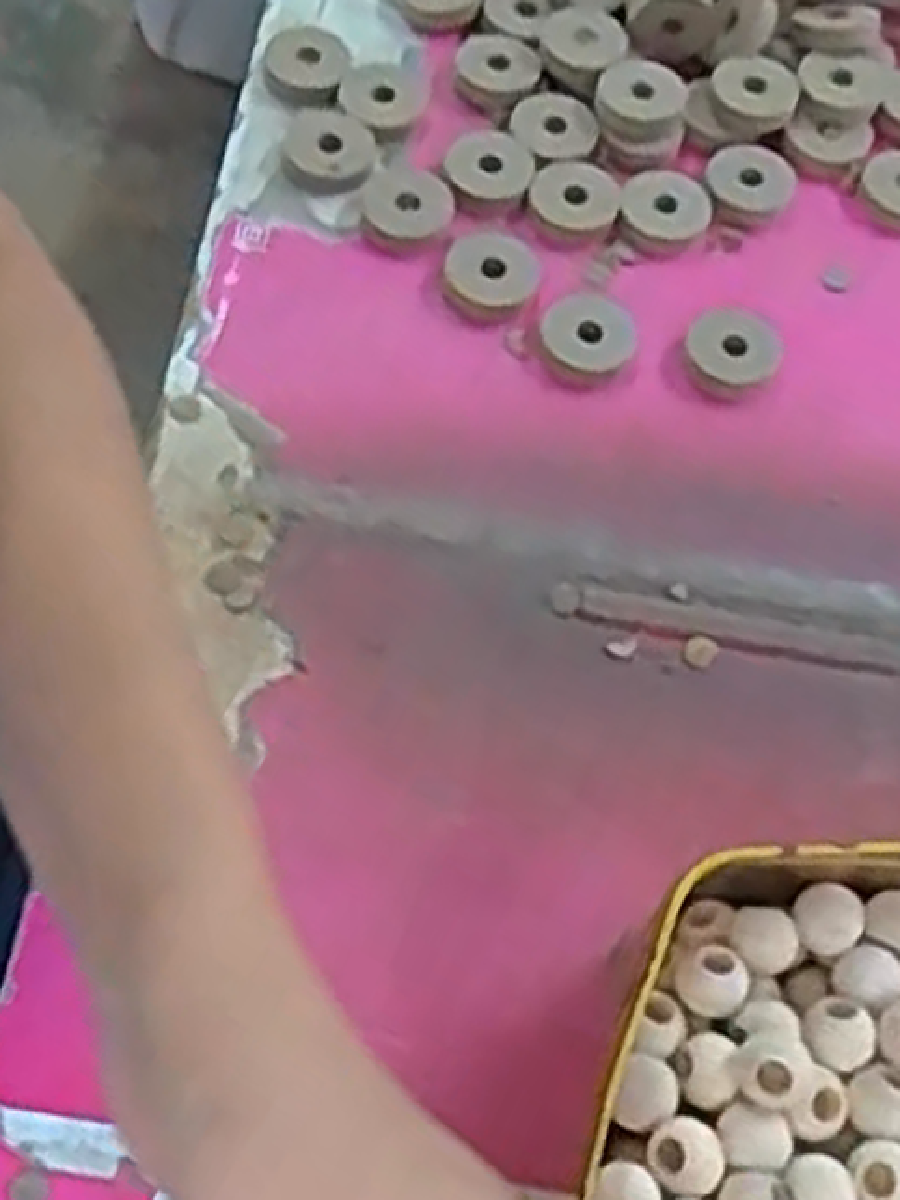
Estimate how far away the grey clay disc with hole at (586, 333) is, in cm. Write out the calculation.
Endpoints: (536, 338), (637, 338)
Physical size ~ 3.7 cm
Size in the image = 637 - 536 = 101 px
Focal length ~ 1480 px
Distance = focal length * physical size / size in the image = 1480 * 3.7 / 101 = 54.2 cm
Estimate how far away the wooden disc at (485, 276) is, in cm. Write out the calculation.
Endpoints: (441, 274), (541, 274)
Physical size ~ 3.7 cm
Size in the image = 541 - 441 = 100 px
Distance = focal length * physical size / size in the image = 1480 * 3.7 / 100 = 54.8 cm
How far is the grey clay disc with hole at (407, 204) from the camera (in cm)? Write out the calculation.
Endpoints: (360, 209), (454, 209)
Physical size ~ 3.6 cm
Size in the image = 454 - 360 = 94 px
Distance = focal length * physical size / size in the image = 1480 * 3.6 / 94 = 56.7 cm
